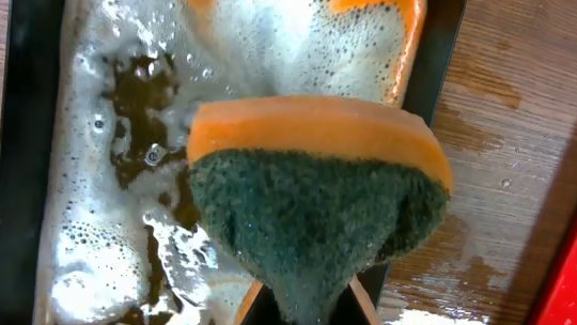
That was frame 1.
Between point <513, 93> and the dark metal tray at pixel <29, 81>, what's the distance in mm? 263 mm.
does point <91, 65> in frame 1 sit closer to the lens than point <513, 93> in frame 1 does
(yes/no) Yes.
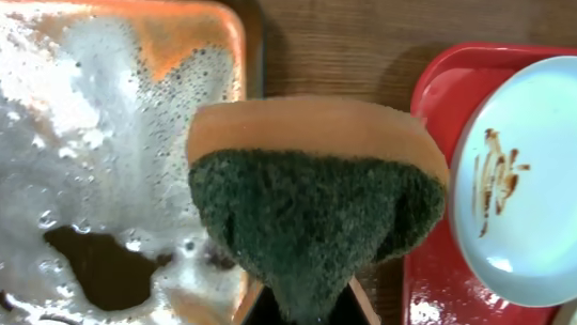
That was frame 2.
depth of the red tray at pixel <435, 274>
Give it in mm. 250 mm.
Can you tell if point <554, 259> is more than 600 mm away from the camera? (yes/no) No.
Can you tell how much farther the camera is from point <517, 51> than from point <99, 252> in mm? 36 mm.
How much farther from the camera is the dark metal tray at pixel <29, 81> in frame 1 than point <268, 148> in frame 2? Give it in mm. 88 mm.
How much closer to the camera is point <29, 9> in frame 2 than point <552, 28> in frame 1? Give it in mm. 32 mm.
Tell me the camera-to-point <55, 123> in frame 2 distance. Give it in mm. 182 mm.
